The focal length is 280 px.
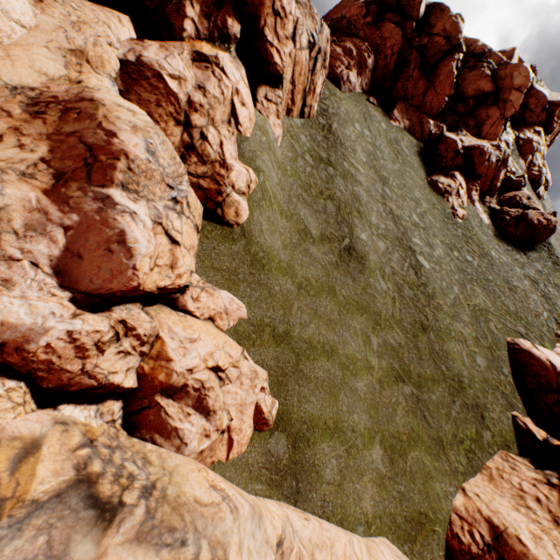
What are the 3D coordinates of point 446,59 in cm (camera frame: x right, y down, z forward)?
(1953, -2589, 3281)

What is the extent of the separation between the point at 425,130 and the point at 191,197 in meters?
36.1

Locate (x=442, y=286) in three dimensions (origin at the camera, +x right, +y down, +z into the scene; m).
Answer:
(13.54, 0.55, 23.36)

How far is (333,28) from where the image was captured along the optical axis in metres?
31.4

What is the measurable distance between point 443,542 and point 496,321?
18401mm

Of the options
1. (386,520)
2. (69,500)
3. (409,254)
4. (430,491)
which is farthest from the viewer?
(409,254)

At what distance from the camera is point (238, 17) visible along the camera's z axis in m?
15.2

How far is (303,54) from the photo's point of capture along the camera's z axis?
18.1 meters

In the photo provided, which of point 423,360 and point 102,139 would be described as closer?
point 102,139

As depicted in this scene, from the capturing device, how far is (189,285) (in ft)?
32.9

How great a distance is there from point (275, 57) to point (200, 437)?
19803 mm

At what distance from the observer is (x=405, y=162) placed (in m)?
30.6

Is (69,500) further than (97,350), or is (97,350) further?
(97,350)

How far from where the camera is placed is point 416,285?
2164 cm

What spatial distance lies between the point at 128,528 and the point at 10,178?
8.31 meters

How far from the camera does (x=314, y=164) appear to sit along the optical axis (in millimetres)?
19953

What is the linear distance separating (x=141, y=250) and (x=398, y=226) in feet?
71.3

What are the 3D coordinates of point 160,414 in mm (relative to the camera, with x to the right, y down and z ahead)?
(-3612, 4062, 8469)

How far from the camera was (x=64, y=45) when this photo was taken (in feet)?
31.1

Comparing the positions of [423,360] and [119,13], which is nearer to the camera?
[119,13]

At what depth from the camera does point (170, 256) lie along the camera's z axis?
28.4 feet

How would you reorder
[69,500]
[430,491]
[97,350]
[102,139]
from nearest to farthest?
[69,500]
[97,350]
[102,139]
[430,491]

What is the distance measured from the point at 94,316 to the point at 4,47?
28.8 ft
